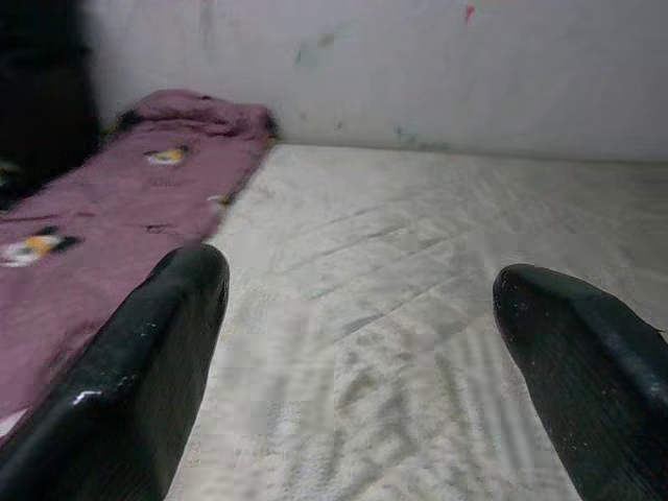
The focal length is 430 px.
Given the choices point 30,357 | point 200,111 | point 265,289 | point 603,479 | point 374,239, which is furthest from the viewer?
point 200,111

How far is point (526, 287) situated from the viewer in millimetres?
89

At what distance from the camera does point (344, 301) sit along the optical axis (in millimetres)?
681

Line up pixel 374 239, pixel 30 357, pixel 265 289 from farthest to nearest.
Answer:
1. pixel 374 239
2. pixel 265 289
3. pixel 30 357

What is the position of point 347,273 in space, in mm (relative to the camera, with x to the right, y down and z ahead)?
(17, 38, 742)

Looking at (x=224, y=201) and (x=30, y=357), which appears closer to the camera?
(x=30, y=357)

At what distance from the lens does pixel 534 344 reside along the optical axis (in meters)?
0.086

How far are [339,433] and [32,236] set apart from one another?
2.280 feet

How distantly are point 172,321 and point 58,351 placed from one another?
58.4 cm

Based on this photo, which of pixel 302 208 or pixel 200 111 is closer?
pixel 302 208

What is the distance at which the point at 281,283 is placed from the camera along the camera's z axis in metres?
0.717

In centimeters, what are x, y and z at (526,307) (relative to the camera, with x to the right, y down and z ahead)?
(4.0, 1.2, 8.9)

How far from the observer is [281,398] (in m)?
0.523

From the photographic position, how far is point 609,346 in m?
0.064

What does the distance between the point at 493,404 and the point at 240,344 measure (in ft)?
1.117

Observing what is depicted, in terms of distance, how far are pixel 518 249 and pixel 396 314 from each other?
0.329m

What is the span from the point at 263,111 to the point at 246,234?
0.513 m

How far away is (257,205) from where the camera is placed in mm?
953

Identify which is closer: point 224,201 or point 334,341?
point 334,341

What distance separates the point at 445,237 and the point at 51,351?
0.679 meters

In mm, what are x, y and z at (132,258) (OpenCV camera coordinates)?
(-353, 11, 731)

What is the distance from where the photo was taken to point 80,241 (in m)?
0.773

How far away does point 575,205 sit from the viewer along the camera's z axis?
39.69 inches
